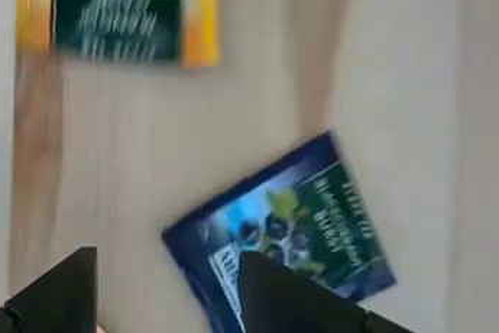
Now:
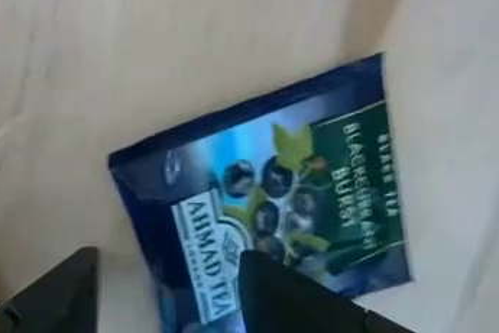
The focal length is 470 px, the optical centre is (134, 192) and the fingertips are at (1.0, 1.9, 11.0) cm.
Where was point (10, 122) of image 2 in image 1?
[96, 224]
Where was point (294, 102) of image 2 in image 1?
[278, 173]
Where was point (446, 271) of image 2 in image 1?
[425, 270]
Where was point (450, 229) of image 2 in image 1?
[420, 239]
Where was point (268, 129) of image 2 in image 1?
[263, 194]
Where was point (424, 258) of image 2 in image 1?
[402, 264]
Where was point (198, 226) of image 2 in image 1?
[229, 268]
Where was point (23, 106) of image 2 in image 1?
[102, 212]
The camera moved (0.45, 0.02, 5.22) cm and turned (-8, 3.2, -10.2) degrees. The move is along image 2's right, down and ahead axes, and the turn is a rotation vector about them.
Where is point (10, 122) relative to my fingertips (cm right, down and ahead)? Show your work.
Same point in image 1: (96, 224)
Lens distortion: small
Corrected for the turn = (96, 224) rotated by (8, -3.2, 10.2) degrees = (70, 149)
Shift in x = 70 - 10 = 60 px
Pixels from centre = 70 - 134 = -64 px
Depth = (focal length * move right - pixels from centre * move ahead) / shift = (470 * 0.45 - (-64) * 5.22) / 60 = (211.5 - (-334.08)) / 60 = 545.58 / 60 = 9.1 cm
Right of the camera = (x - centre x) * depth / focal length = (10 - 134) * 9.1 / 470 = -2.4 cm
Down from the camera = (y - centre y) * depth / focal length = (122 - 192) * 9.1 / 470 = -1.4 cm
Offset = (right, down, depth) - fingertips = (-2.4, -1.4, 9.1) - (1.0, 1.9, 11.0) = (-3.4, -3.3, -1.9) cm
Would the fingertips close on that exact spot? no
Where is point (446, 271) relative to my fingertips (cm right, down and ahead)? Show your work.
Same point in image 1: (425, 270)
Lens distortion: small
Corrected for the turn = (425, 270) rotated by (8, -3.2, 10.2) degrees = (373, 248)
Shift in x = 373 - 446 = -73 px
Pixels from centre = 373 - 134 = 239 px
Depth = (focal length * move right - pixels from centre * move ahead) / shift = (470 * 0.45 - 239 * 5.22) / (-73) = (211.5 - 1247.58) / (-73) = -1036.08 / (-73) = 14.2 cm
Right of the camera = (x - centre x) * depth / focal length = (446 - 134) * 14.2 / 470 = 9.4 cm
Down from the camera = (y - centre y) * depth / focal length = (271 - 192) * 14.2 / 470 = 2.4 cm
Offset = (right, down, depth) - fingertips = (9.4, 2.4, 14.2) - (1.0, 1.9, 11.0) = (8.4, 0.5, 3.2) cm
Would the fingertips close on that exact spot? no
